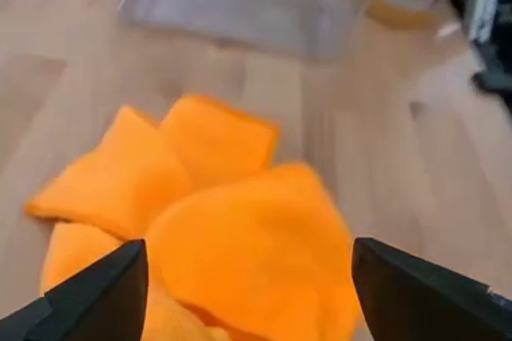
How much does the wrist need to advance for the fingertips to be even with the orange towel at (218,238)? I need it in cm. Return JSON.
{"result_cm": 7.6}
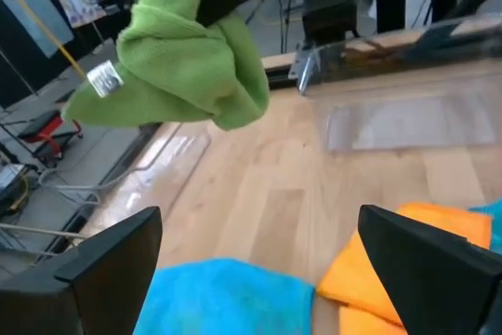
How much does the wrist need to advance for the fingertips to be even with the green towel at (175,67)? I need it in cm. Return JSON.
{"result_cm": 13.5}
